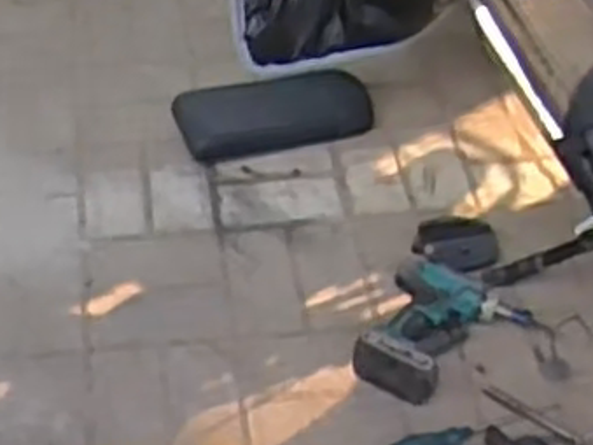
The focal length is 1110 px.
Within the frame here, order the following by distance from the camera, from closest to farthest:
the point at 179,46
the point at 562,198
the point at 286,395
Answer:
the point at 286,395 < the point at 562,198 < the point at 179,46

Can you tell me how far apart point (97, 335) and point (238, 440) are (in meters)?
0.239

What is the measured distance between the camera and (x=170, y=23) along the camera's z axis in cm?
185.5

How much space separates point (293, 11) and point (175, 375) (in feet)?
1.705

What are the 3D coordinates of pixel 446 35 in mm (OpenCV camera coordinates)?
(237, -296, 1791)

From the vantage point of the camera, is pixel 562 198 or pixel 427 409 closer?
pixel 427 409

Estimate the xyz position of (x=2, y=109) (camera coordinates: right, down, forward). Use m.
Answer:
(-0.468, -0.180, 1.741)

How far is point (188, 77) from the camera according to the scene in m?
1.762

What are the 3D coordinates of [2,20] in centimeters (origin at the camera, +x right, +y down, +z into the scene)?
(-50.4, -34.7, 187.5)

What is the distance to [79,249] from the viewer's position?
1.538 m

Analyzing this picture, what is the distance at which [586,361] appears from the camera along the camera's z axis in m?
1.423

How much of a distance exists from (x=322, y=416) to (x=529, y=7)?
610 millimetres

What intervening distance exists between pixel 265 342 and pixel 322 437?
15.6 centimetres

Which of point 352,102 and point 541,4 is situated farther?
point 352,102

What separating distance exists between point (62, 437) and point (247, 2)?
24.57 inches

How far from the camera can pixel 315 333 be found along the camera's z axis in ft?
4.760

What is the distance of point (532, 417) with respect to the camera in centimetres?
137.6

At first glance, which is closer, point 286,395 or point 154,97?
point 286,395

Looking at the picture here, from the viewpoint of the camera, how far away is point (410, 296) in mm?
1482

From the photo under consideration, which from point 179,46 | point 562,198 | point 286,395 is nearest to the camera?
point 286,395

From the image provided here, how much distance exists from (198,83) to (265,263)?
36.8 centimetres

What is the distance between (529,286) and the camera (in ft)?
4.833

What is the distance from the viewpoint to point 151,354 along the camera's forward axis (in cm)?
142.9
